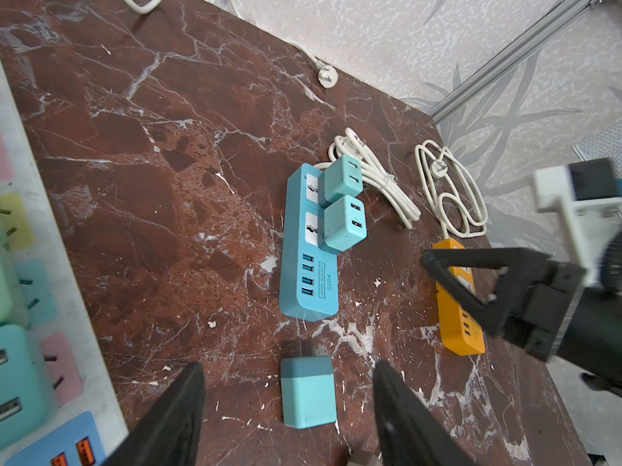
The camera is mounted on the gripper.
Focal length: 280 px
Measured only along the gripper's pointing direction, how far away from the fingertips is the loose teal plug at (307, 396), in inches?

3.0 inches from the fingertips.

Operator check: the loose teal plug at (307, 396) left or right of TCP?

My answer: right.

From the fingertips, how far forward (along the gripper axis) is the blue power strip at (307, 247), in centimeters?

Roughly 17.3 centimeters.

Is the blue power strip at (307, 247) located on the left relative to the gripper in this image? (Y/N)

N

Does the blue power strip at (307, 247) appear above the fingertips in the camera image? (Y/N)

Y.

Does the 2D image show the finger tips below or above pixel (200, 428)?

In the 2D image, the finger tips are above pixel (200, 428).

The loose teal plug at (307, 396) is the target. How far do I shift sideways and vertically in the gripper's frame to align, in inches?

Aligning the claw with the loose teal plug at (307, 396) in the gripper frame takes 0.6 inches to the right and 5.1 inches down.

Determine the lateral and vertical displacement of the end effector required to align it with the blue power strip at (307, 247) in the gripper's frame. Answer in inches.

The gripper should go 0.8 inches to the right and 2.4 inches down.

